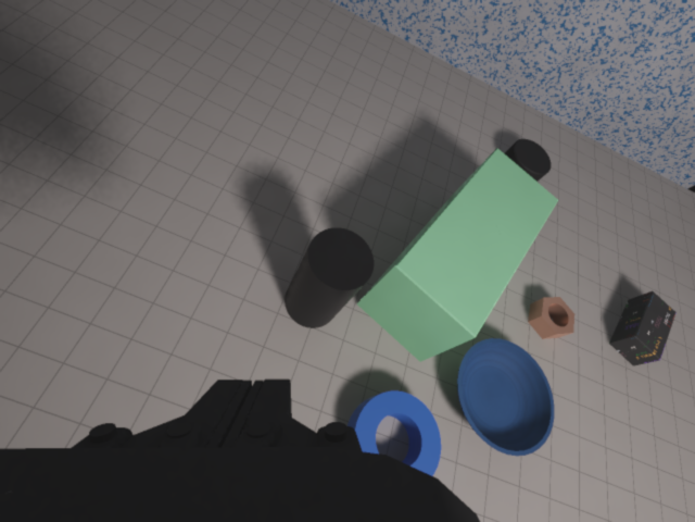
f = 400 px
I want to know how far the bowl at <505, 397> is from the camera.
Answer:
About 30.6 cm.
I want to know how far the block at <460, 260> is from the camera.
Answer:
About 26.0 cm.
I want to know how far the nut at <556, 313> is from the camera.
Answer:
About 35.4 cm.
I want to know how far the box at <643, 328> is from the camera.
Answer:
About 35.1 cm.
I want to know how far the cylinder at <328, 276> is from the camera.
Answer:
About 22.2 cm.
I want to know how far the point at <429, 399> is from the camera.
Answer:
About 29.1 cm.
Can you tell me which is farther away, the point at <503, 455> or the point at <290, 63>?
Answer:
The point at <290, 63>.
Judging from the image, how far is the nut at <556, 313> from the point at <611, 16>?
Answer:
About 42.3 cm.
